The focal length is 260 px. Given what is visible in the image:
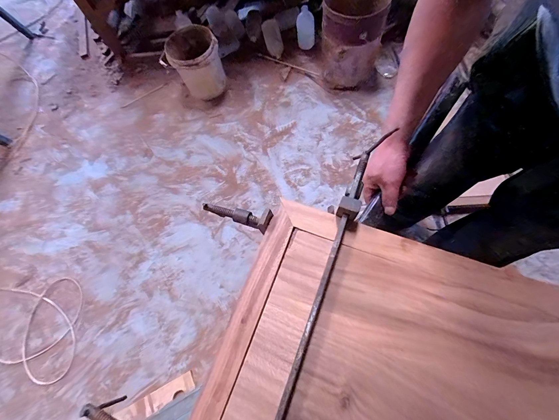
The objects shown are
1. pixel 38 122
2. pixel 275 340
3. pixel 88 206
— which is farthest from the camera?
pixel 38 122

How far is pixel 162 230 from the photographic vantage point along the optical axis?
117.6 cm

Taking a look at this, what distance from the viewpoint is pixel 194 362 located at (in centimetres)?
98.5

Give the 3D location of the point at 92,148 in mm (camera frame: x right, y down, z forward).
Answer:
(-992, -327, 1370)

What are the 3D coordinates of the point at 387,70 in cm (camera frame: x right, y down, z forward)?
(55.5, -72.0, 133.6)

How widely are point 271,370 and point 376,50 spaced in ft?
4.830

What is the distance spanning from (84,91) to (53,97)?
157mm

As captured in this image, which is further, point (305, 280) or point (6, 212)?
point (6, 212)

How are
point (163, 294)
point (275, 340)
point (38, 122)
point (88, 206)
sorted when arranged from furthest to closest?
point (38, 122), point (88, 206), point (163, 294), point (275, 340)

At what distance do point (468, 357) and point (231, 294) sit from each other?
0.874m

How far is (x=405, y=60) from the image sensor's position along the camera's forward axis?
381 mm

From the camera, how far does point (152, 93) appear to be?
4.719 ft

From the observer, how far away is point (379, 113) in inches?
49.57

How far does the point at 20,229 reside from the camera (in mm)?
1232

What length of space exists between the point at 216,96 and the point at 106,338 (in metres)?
1.234

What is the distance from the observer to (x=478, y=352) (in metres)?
0.282

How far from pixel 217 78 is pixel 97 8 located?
0.778m

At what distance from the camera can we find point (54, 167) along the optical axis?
52.39 inches

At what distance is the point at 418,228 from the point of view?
1.042 metres

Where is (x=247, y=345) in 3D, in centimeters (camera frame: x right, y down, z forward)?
(-3.9, 16.4, 31.4)

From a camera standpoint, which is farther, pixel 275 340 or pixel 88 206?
pixel 88 206

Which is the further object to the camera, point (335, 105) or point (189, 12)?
point (189, 12)

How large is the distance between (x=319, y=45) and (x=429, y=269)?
149.4 centimetres
